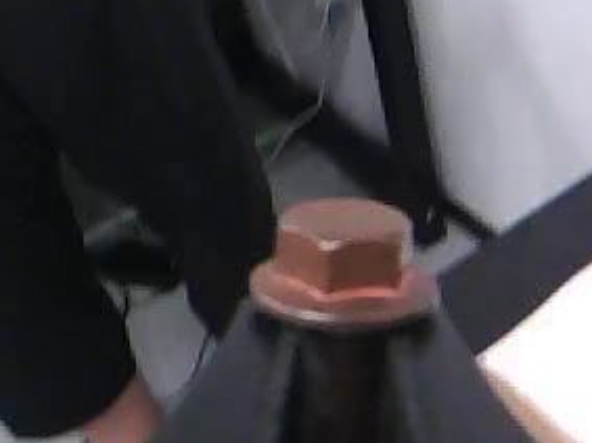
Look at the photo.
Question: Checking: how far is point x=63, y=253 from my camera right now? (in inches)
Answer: 37.5

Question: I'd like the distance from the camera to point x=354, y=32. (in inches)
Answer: 68.1

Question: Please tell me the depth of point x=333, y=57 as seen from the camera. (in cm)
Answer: 187.4

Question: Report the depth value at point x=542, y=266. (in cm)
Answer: 65.8

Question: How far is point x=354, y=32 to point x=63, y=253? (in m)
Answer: 0.906

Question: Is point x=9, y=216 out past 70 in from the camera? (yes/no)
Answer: no

